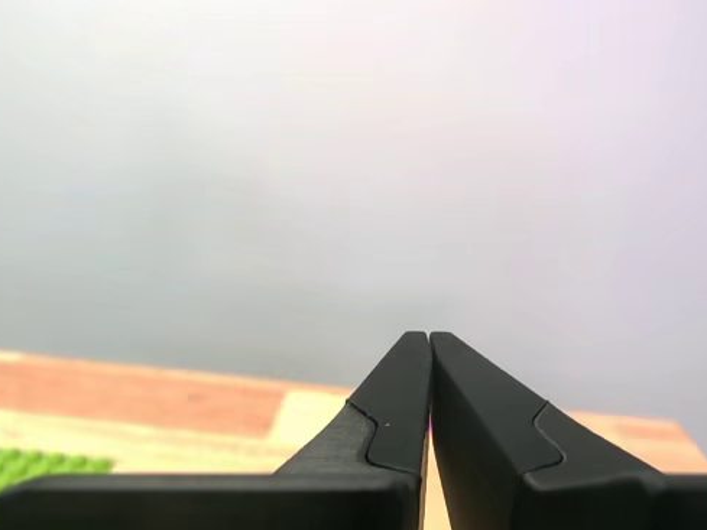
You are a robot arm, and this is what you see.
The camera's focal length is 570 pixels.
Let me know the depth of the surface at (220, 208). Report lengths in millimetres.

1047mm

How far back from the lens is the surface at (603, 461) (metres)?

0.059m

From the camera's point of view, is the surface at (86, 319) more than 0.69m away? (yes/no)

Yes

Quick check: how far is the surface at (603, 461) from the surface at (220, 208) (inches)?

40.6in

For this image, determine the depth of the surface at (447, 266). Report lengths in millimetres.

1032mm

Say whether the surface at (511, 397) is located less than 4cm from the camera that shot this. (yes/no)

No

